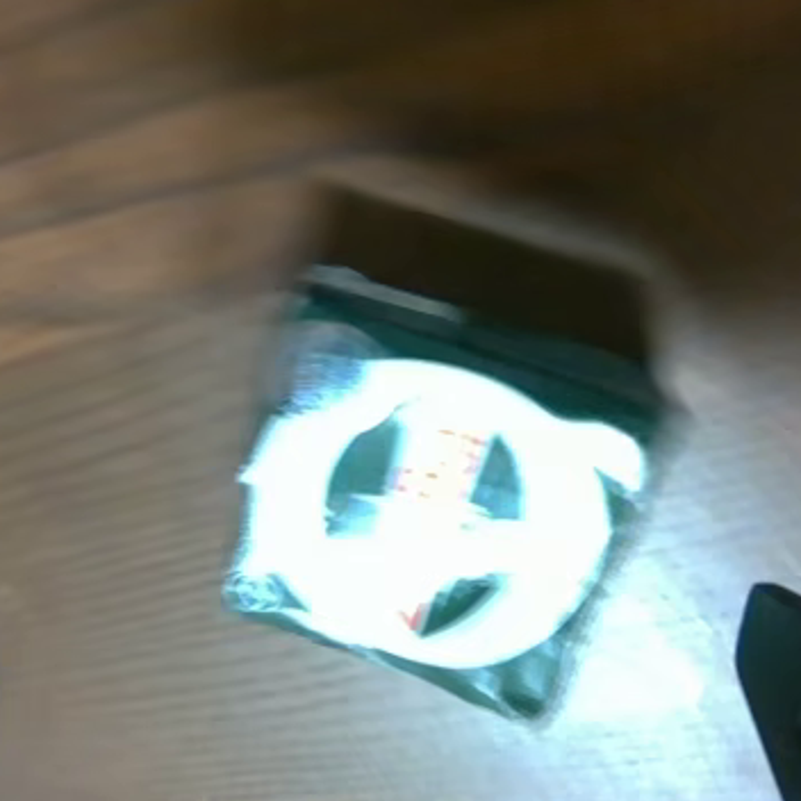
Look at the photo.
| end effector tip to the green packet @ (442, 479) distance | 3.7 centimeters |
